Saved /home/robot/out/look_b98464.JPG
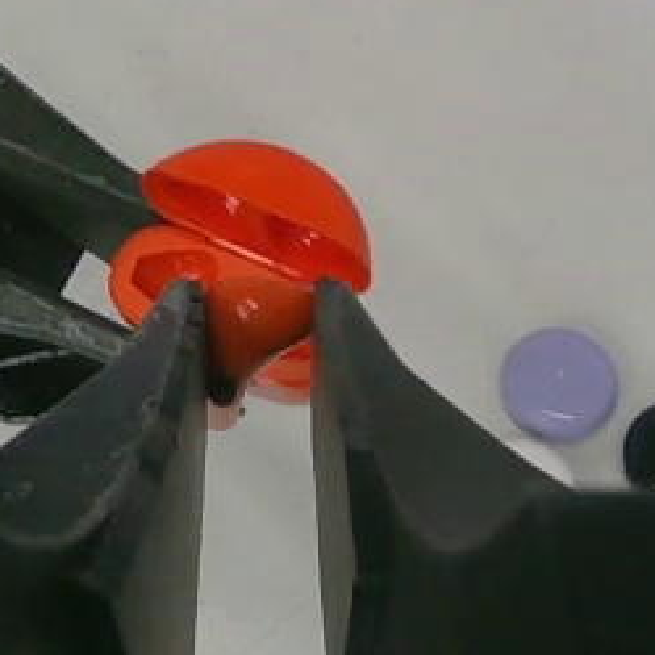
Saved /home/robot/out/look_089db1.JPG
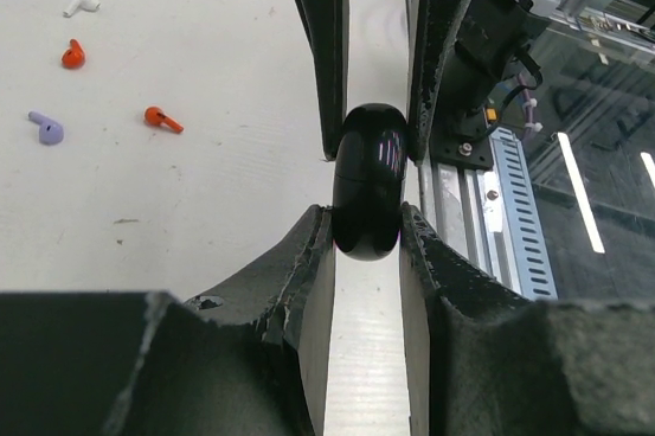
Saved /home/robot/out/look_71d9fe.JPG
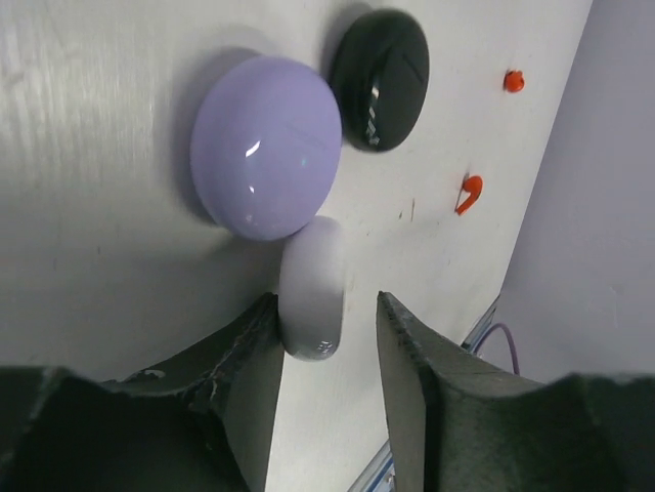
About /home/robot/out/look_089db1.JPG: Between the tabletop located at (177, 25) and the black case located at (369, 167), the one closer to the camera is the black case.
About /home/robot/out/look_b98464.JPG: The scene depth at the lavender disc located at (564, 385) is 43 cm.
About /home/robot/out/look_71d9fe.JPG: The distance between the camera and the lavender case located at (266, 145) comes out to 10 cm.
